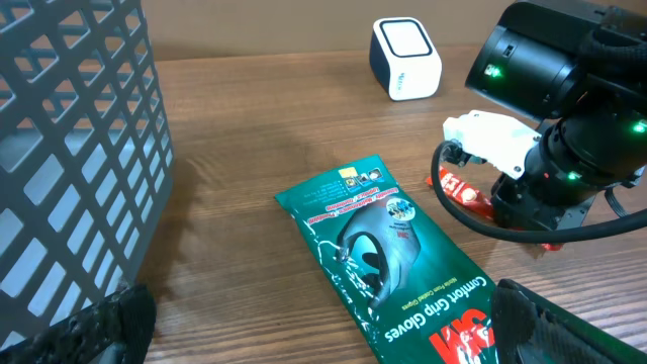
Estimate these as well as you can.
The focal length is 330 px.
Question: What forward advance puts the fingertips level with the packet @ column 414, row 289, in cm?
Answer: It's 14.5 cm.

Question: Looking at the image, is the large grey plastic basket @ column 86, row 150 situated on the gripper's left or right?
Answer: left

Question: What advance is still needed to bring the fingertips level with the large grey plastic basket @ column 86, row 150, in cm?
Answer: Estimated 11.1 cm.

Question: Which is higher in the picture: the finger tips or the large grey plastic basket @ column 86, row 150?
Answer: In the picture, the large grey plastic basket @ column 86, row 150 appears higher than the finger tips.

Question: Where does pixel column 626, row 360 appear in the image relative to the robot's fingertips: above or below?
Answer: In the image, pixel column 626, row 360 is below the robot's fingertips.

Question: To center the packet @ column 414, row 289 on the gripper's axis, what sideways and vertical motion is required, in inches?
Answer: Move the gripper 3.1 in to the right and 5.4 in down.

